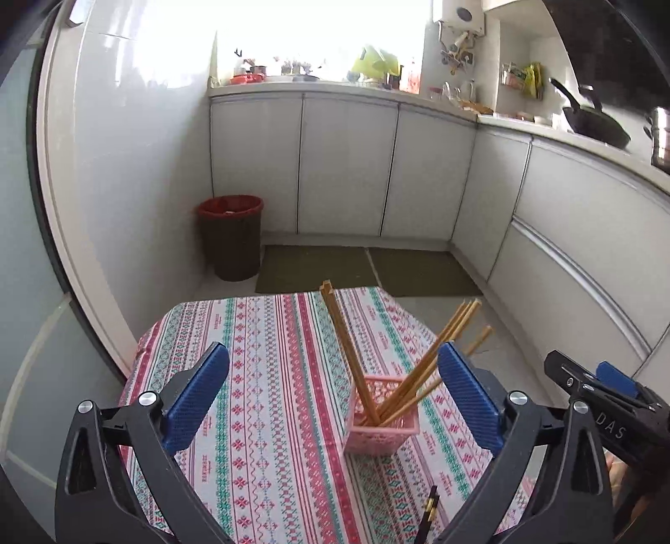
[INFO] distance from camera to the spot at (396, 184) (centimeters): 108.9
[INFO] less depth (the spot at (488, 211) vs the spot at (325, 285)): spot at (325, 285)
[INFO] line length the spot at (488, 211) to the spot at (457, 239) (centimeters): 29.1
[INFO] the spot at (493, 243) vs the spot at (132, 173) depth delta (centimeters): 47.8
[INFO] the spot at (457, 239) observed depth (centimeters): 121.4
